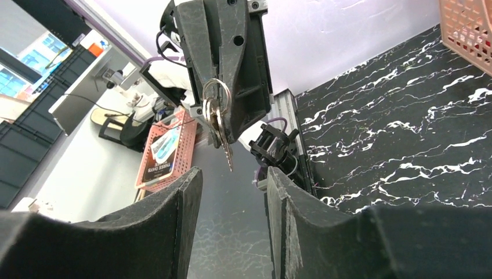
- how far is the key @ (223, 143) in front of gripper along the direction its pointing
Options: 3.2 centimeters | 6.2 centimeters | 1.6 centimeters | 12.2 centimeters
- 1.6 centimeters
